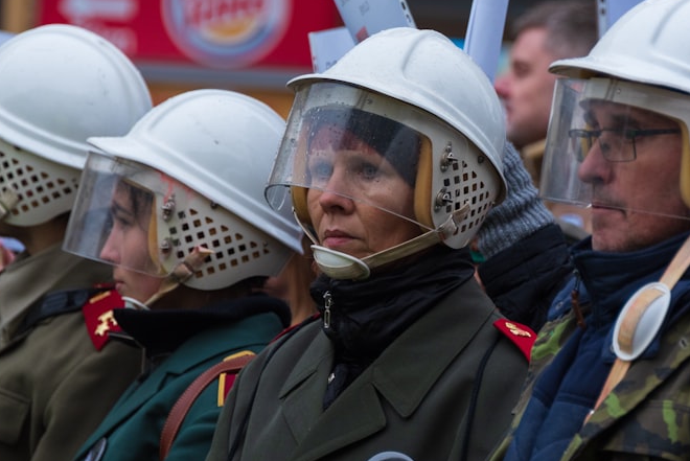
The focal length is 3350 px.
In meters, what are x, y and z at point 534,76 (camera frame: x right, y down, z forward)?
(0.62, -0.51, 11.03)

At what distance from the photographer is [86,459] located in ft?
25.1

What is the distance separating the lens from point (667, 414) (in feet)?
16.6

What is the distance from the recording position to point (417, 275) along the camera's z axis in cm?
670

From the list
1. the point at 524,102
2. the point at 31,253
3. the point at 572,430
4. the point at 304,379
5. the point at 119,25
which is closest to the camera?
the point at 572,430

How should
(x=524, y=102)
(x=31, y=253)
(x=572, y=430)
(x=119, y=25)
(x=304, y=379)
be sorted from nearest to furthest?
(x=572, y=430) < (x=304, y=379) < (x=31, y=253) < (x=524, y=102) < (x=119, y=25)

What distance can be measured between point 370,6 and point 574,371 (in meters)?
2.91

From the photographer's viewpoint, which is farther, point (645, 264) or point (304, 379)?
point (304, 379)

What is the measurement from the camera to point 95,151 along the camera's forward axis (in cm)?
835

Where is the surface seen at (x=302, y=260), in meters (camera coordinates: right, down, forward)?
(-0.11, 0.08, 8.37)

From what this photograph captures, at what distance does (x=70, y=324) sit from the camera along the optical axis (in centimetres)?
863

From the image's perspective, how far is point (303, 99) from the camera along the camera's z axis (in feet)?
23.0

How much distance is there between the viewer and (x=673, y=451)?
197 inches

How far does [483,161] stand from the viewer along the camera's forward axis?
6.87m

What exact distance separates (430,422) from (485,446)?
155 mm

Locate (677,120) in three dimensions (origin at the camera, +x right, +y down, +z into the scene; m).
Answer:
(0.55, -0.18, 5.55)

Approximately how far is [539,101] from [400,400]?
15.3ft

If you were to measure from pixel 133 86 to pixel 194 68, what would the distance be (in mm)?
11595

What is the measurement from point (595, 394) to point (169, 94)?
16080 millimetres

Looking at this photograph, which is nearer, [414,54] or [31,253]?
[414,54]

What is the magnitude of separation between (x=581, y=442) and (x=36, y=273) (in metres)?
4.08

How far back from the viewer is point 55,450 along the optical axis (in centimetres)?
815

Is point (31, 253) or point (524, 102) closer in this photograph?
point (31, 253)
